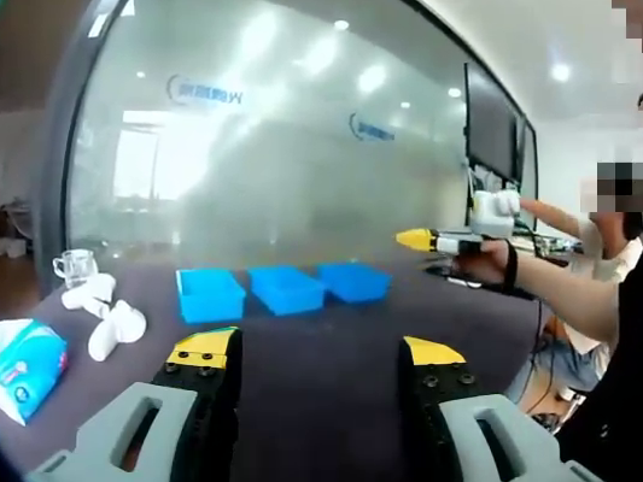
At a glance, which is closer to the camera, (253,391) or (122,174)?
(253,391)

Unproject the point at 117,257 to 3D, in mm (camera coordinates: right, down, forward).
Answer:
(-575, 56, 552)

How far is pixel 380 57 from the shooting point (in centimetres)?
89.6

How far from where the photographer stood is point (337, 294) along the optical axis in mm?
586

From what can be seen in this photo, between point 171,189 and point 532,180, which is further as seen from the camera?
point 532,180

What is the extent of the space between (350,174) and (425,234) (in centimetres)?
61.2

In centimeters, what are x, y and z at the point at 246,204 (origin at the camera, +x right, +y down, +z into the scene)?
(-22.3, -10.8, 73.3)

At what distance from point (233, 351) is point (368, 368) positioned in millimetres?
274

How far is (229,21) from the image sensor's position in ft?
1.84

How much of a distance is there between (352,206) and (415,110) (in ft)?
1.99

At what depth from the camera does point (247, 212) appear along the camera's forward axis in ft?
2.43

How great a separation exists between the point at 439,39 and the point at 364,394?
72.15 inches

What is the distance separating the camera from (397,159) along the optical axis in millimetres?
1026

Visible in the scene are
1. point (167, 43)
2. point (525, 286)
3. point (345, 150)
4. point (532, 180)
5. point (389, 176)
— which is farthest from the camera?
point (532, 180)

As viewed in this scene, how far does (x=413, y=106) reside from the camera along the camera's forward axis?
1.04m

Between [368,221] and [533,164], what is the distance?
312.5 cm

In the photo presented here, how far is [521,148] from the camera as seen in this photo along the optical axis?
0.96 metres

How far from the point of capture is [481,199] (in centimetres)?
31.6

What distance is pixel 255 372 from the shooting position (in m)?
0.28

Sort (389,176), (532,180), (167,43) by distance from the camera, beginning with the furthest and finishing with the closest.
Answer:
(532,180) → (389,176) → (167,43)

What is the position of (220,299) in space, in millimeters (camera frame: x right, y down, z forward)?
(-170, 100, 400)

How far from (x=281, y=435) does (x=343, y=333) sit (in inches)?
9.48
